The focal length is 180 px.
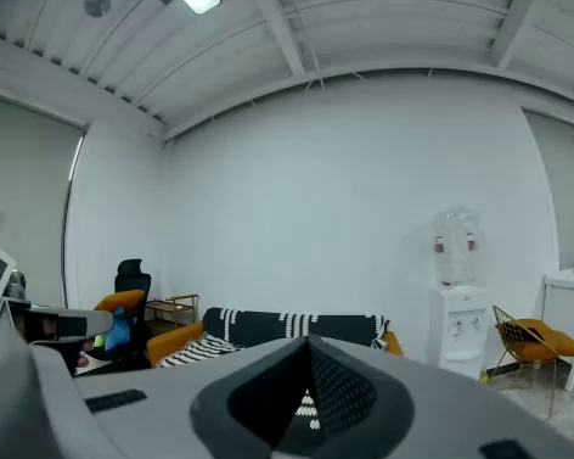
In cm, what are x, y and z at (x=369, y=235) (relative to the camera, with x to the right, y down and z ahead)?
(56.9, 3.7, 119.3)

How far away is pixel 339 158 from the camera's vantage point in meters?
1.347

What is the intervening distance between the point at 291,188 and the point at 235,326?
4.045 feet

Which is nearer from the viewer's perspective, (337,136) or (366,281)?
(366,281)

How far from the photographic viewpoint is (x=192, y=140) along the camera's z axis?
2.065 meters

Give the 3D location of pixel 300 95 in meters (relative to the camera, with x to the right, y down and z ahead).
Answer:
(0.101, -1.286, 1.572)

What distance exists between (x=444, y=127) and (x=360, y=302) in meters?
1.531

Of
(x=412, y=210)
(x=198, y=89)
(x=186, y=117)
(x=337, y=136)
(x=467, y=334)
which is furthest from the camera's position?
(x=186, y=117)

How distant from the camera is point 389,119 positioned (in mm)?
1232

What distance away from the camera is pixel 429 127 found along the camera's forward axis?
43.28 inches

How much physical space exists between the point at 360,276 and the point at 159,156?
8.642ft

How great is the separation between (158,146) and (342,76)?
2.242 meters

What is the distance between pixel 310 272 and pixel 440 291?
88.1 centimetres

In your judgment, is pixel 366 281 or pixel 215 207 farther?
pixel 215 207

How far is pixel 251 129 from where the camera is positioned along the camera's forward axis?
1.722 meters

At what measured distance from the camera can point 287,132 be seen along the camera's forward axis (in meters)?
1.560

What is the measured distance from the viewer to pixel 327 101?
1458mm

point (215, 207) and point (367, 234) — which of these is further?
point (215, 207)

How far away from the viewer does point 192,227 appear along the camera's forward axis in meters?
1.845

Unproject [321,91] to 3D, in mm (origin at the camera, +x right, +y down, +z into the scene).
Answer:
(285, -1290, 1496)

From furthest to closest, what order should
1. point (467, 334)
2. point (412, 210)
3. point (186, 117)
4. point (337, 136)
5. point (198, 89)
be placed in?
point (186, 117)
point (198, 89)
point (337, 136)
point (412, 210)
point (467, 334)

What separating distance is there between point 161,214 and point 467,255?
2.877 metres

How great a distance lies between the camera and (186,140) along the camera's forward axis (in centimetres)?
211.7
